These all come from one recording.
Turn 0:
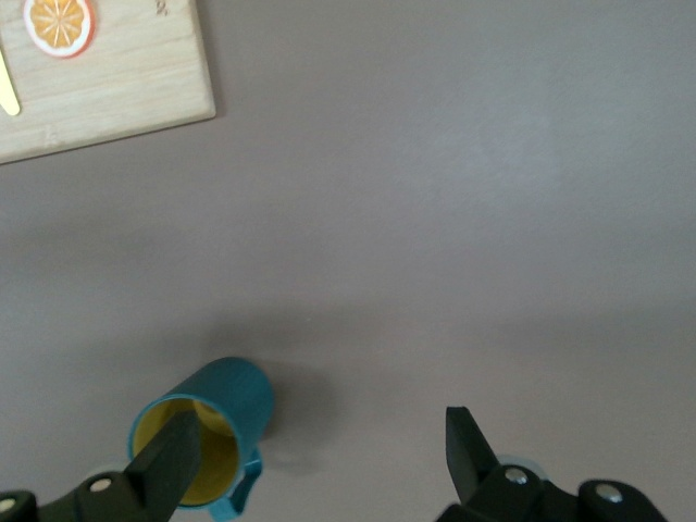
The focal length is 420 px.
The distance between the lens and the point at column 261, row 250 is 36 cm.
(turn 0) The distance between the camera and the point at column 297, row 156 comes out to 36 cm.
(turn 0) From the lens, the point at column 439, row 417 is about 36 cm away.
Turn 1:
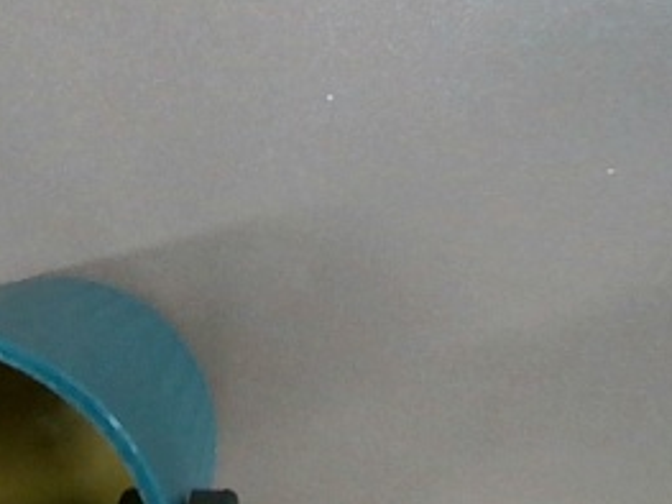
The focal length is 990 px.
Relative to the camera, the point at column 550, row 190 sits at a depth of 24 cm.
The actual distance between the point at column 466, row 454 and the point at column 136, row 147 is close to 11 cm.
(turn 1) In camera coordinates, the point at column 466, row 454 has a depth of 24 cm.
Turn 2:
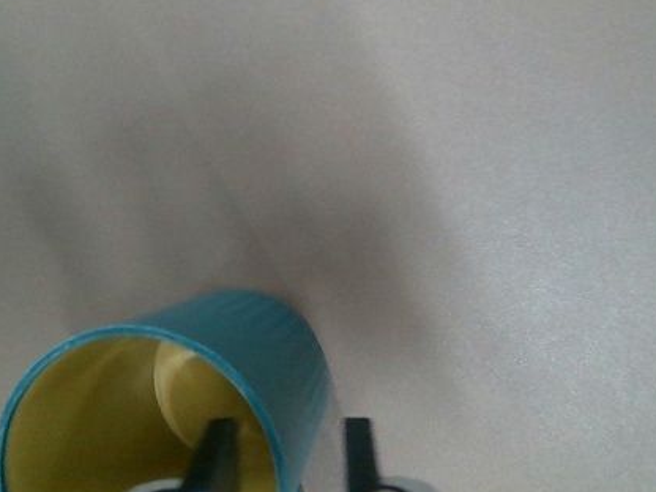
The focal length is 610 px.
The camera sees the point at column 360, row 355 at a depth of 24 cm.
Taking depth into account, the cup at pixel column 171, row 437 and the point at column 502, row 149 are 17 cm apart.
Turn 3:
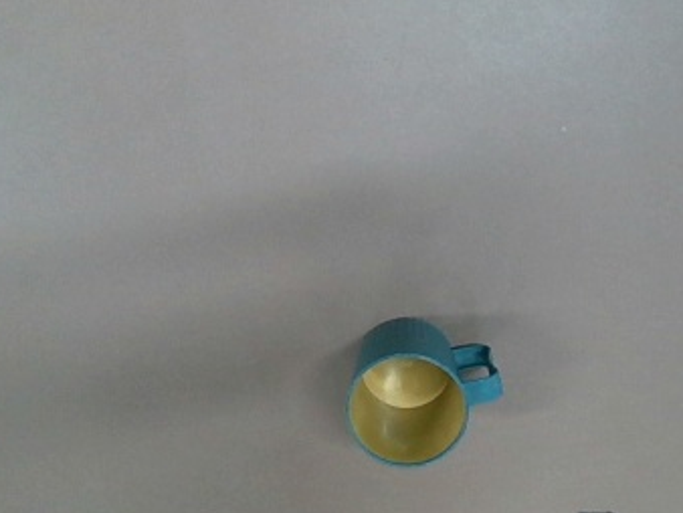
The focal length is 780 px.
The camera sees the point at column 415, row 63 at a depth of 56 cm.
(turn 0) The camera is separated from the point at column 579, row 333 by 35 cm.
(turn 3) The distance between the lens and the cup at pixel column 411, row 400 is 61 cm.
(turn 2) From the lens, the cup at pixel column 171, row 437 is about 23 cm away.
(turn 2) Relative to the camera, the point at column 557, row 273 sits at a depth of 23 cm.
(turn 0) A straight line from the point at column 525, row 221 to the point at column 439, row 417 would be 18 cm long.
